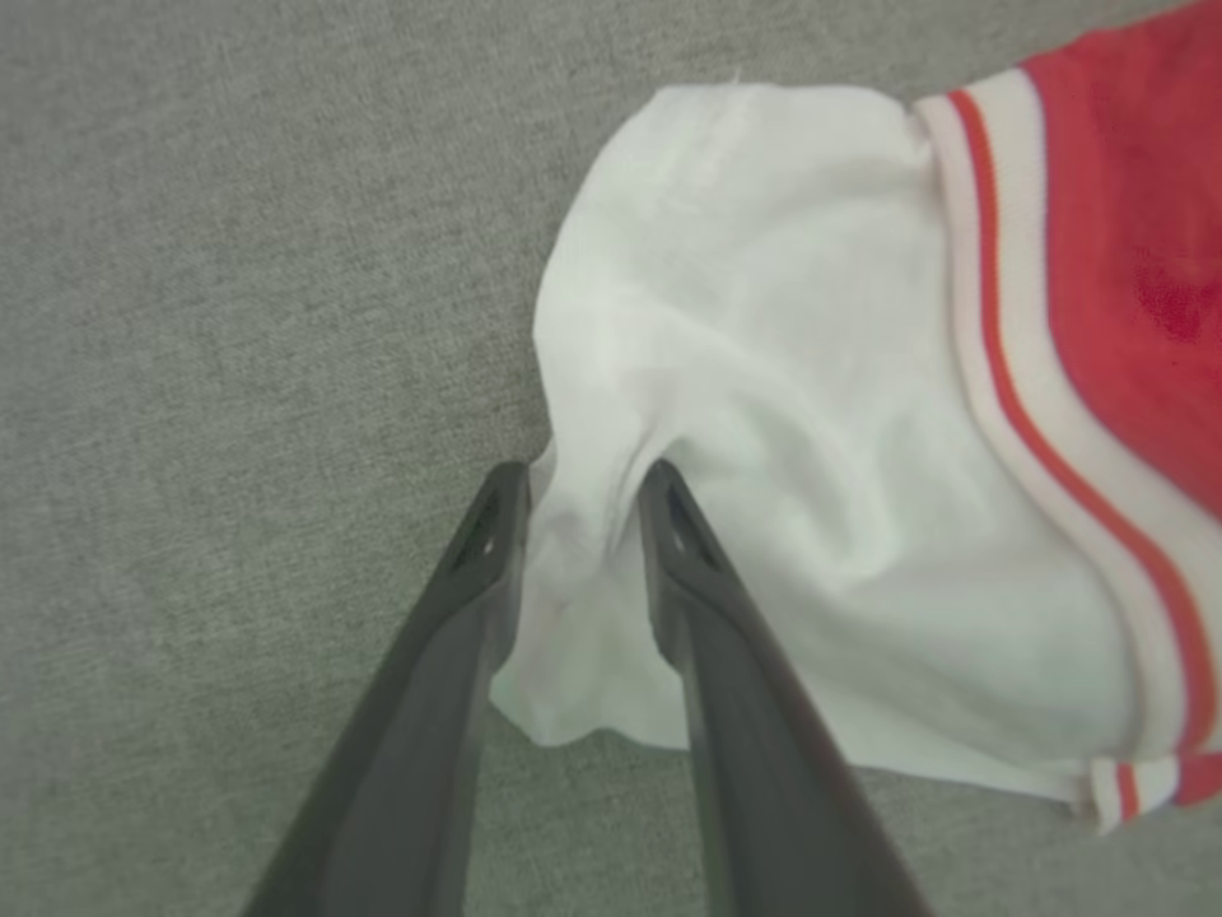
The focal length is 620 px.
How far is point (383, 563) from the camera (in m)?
0.113
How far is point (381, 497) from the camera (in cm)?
11.3
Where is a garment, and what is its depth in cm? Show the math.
Location: (975, 326)
Opposite edges: (934, 98), (934, 776)
Size in pixels = 776 − 98 = 678 px
Real size ≈ 11.7 cm
Distance from the camera = focal length × real size / size in pixels = 620 × 11.7 / 678 = 10.7 cm
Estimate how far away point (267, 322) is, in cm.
11.6
